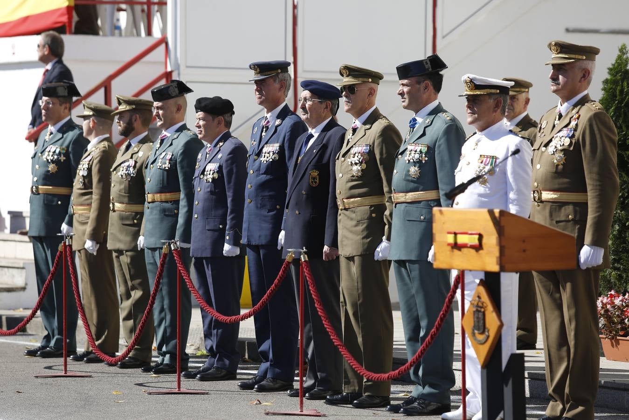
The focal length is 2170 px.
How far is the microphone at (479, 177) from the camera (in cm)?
908.6
